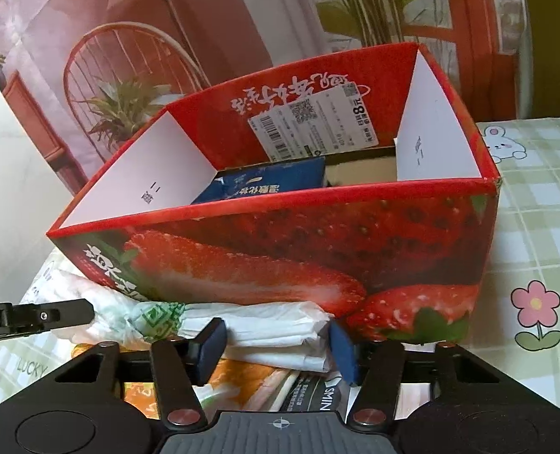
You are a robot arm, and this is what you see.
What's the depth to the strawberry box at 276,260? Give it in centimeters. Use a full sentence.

Relative to the camera, the strawberry box at 276,260 sits at a depth of 15.1 cm.

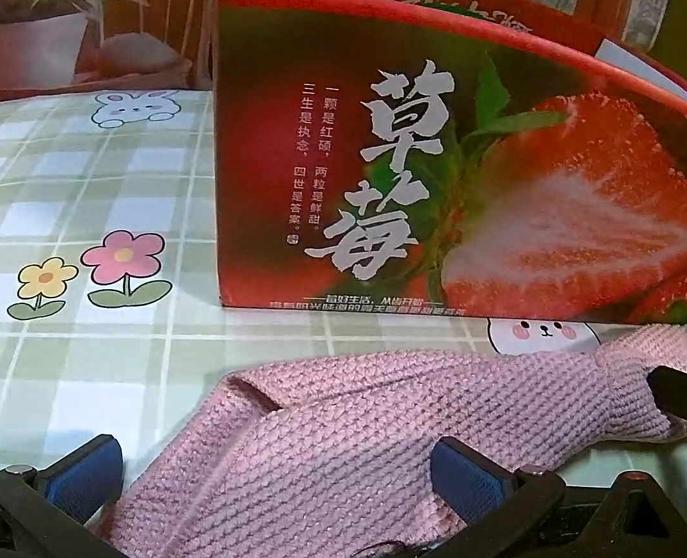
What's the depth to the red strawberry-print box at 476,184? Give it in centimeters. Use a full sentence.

Relative to the camera, the red strawberry-print box at 476,184 sits at a depth of 16.3 cm.

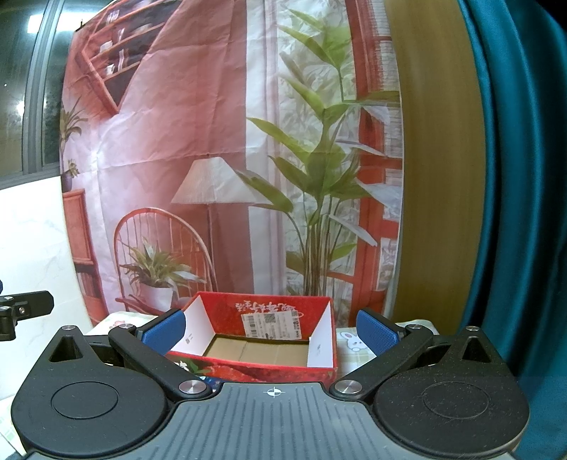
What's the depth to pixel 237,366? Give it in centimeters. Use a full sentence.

Relative to the camera, pixel 237,366 sits at a depth of 36.5 cm.

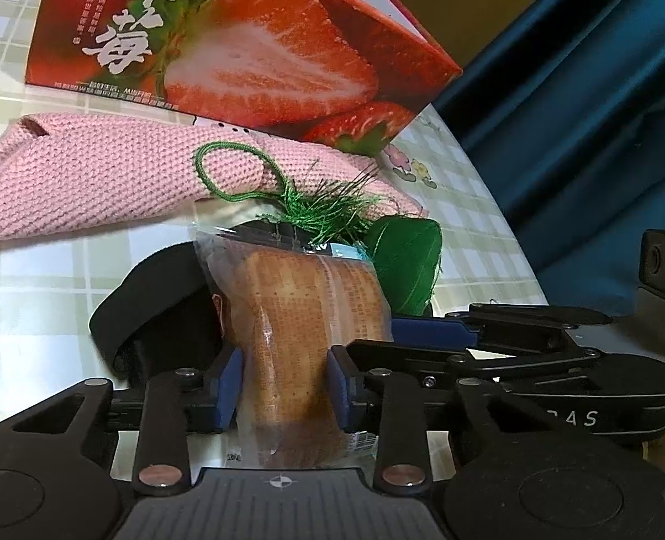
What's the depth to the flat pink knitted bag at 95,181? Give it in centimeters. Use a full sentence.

Relative to the camera, the flat pink knitted bag at 95,181 sits at a depth of 16.6 cm.

